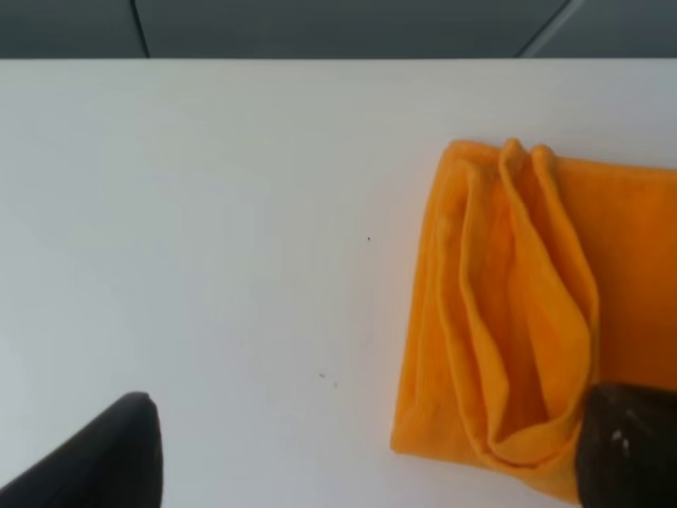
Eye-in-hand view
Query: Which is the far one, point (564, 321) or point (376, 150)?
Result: point (376, 150)
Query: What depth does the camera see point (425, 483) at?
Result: 358 millimeters
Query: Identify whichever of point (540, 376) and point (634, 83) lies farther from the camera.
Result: point (634, 83)
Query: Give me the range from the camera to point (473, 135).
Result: 392 millimeters
